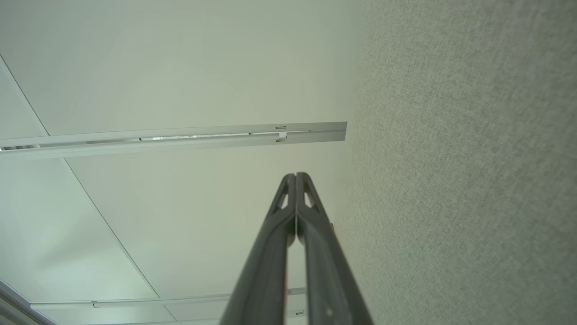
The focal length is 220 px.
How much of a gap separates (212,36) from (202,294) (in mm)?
1318

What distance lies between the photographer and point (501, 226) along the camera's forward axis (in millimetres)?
126

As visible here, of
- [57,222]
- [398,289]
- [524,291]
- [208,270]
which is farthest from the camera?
[208,270]

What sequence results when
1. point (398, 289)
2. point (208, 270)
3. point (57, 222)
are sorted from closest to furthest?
point (398, 289), point (57, 222), point (208, 270)

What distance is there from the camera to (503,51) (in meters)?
0.119

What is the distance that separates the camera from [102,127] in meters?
0.713

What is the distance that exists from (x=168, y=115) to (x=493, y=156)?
0.780 meters

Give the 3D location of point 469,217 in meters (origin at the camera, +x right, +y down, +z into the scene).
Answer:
(0.122, 0.037, 0.147)

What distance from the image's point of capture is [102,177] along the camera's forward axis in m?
0.799

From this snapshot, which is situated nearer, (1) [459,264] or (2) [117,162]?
(1) [459,264]

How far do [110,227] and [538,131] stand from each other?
1249mm

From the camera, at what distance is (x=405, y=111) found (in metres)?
0.214

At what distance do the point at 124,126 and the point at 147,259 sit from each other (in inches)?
27.50

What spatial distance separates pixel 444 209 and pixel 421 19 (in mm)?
160

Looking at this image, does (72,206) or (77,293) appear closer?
(72,206)

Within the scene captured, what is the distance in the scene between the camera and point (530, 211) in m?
0.110

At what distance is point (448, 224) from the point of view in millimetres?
165

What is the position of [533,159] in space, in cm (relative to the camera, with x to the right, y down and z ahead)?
(12.5, -0.1, 10.8)

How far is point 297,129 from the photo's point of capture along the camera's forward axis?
0.758 meters

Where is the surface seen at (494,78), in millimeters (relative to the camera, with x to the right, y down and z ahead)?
(121, -49, 125)

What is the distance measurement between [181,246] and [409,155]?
3.577ft

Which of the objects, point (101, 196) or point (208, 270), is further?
point (208, 270)

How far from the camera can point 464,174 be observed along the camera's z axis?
5.92 inches
